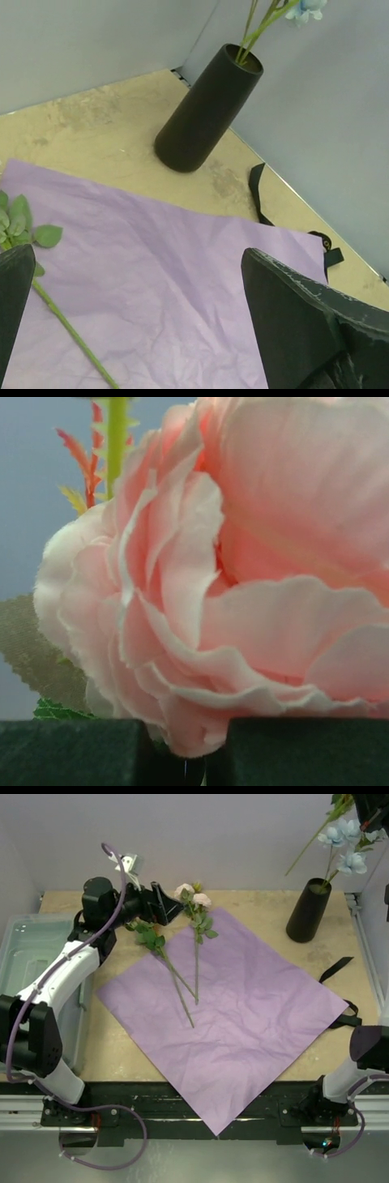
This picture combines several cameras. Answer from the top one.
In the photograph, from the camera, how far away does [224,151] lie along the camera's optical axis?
0.742 meters

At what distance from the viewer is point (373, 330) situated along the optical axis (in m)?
0.069

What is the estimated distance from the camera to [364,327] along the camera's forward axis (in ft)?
0.236

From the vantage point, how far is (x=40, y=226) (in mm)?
430

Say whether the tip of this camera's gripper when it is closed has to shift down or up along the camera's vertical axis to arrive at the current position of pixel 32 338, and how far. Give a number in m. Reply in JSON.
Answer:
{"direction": "down", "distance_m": 0.132}

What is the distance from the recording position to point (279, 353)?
10.8 centimetres

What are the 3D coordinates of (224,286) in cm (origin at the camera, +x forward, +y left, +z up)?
(53.3, -4.4, -13.8)

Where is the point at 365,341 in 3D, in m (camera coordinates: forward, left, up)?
(0.067, -0.031, -0.027)

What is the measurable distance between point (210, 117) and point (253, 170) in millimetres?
216

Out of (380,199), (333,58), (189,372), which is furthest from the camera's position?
(380,199)

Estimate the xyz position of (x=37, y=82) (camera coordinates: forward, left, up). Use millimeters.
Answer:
(521, 247, 176)

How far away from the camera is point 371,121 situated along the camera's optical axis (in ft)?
2.288

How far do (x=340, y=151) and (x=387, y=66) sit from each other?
0.175 metres

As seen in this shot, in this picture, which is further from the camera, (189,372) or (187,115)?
(187,115)

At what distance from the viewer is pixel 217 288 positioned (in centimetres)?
52.4

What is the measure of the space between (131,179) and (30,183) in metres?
0.160

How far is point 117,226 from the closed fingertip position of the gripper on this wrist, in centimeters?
36.1

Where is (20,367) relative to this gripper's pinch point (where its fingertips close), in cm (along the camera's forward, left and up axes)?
(19.3, 15.6, -15.4)

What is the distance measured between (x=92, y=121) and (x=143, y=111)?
12.1 cm

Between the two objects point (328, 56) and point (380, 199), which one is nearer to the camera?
point (328, 56)

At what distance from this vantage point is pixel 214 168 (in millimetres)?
690

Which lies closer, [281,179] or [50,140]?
[50,140]

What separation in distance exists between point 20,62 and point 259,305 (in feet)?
1.609

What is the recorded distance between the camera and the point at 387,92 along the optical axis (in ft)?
2.175

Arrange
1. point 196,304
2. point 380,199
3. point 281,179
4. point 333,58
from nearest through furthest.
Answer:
point 196,304 < point 333,58 < point 380,199 < point 281,179

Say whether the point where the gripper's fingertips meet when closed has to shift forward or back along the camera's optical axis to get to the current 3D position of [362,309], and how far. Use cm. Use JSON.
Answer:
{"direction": "back", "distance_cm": 5.9}

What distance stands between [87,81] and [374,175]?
23.12 inches
